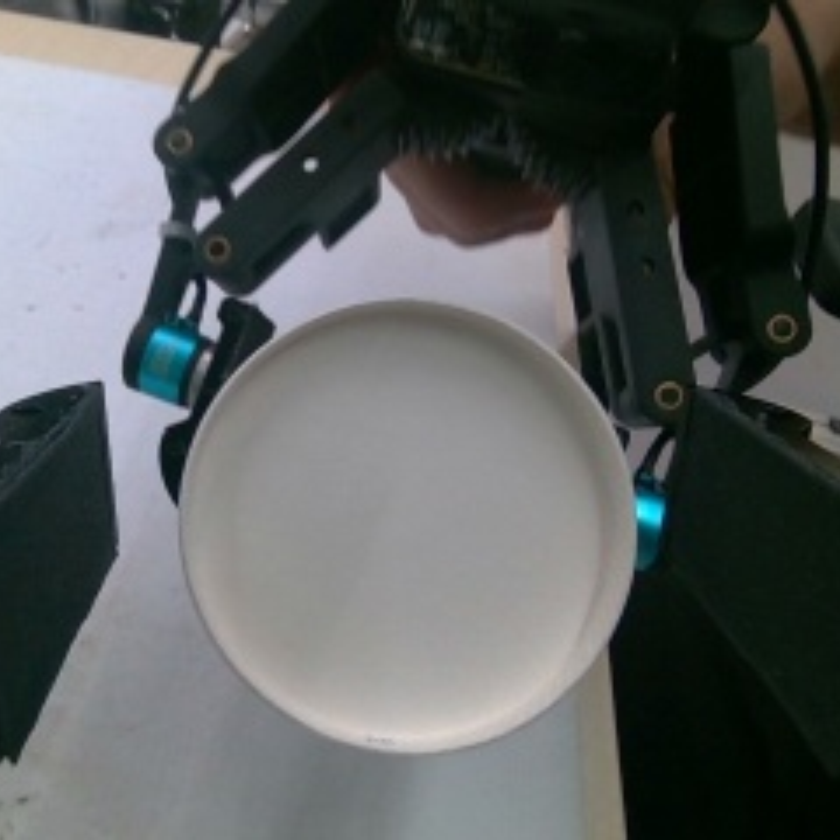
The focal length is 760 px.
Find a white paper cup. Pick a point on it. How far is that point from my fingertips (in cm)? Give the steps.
Where the fingertips would meet: at (387, 469), depth ≈ 11.4 cm
White paper cup: at (407, 502), depth ≈ 8.9 cm
Ahead = object depth − fingertip depth = 8.9 − 11.4 = -2.5 cm
Right of the fingertips ≈ 0.0 cm
Down from the fingertips ≈ 0.2 cm
Distance = √(ahead² + right² + down²) = √((-2.5)² + 0.0² + 0.2²) = 2.5 cm
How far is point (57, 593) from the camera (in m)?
0.084
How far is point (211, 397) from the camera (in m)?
0.147
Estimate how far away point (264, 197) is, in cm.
14.1
